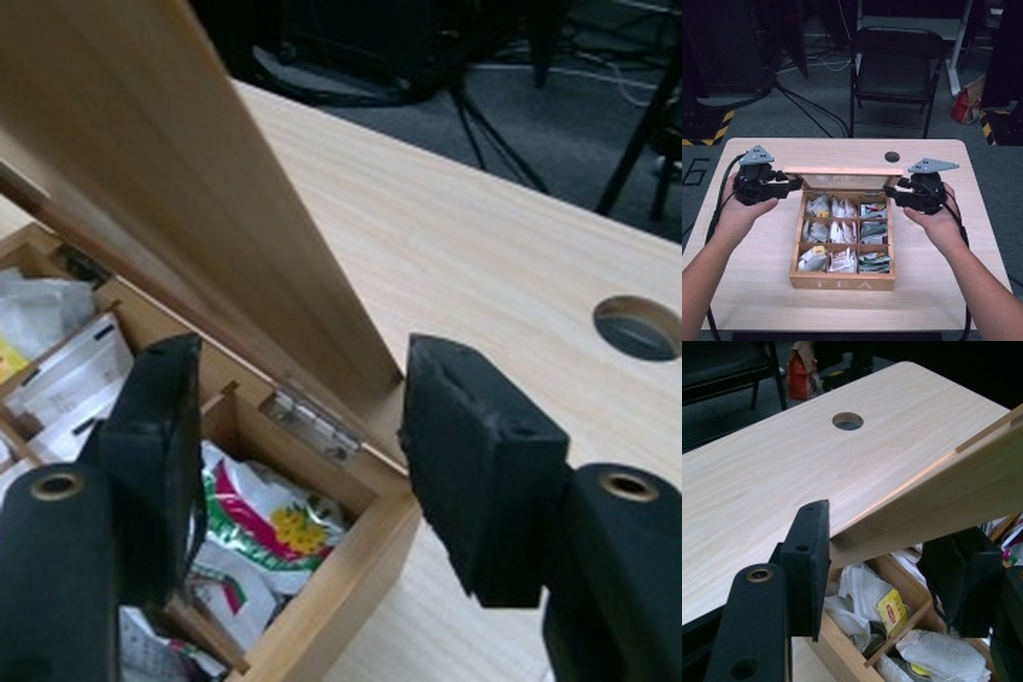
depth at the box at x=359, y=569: 190 mm
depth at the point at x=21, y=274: 274 mm
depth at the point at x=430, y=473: 88 mm
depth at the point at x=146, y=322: 250 mm
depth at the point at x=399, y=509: 204 mm
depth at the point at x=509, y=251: 408 mm
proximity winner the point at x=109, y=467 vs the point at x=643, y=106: the point at x=109, y=467
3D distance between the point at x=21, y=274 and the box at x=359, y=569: 205 mm
